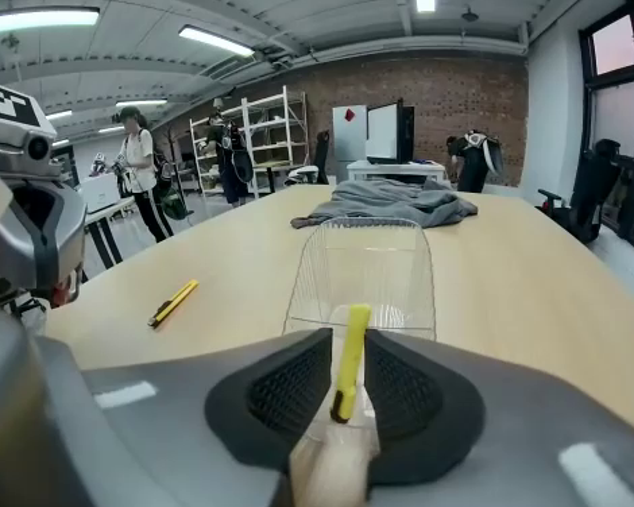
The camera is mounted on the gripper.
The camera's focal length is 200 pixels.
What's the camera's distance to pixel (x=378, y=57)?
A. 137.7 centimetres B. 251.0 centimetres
B.
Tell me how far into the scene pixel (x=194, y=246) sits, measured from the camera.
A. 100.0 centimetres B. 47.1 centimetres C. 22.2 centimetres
B.
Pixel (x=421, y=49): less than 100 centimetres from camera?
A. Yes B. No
B.
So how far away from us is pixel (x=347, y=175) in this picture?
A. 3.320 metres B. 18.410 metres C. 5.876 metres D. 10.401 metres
A.
